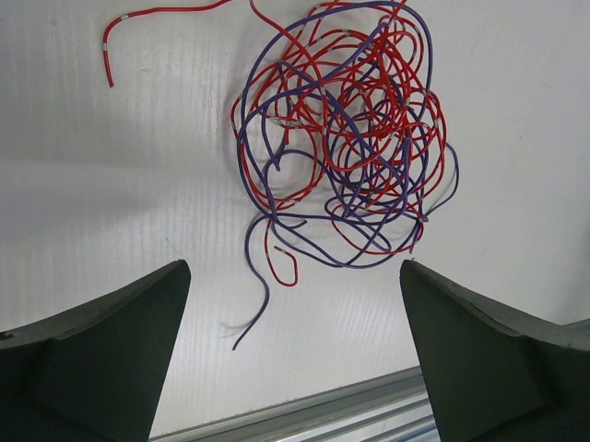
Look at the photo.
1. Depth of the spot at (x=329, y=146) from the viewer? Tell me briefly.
Roughly 8.0 inches from the viewpoint.
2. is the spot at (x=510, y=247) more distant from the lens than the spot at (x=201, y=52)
yes
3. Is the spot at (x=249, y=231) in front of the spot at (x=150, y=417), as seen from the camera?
no
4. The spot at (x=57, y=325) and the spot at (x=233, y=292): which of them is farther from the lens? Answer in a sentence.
The farther one is the spot at (x=233, y=292).
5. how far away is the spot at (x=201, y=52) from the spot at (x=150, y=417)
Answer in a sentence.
It comes to 5.8 inches.
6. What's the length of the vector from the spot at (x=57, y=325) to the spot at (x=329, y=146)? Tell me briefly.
roughly 6.3 inches
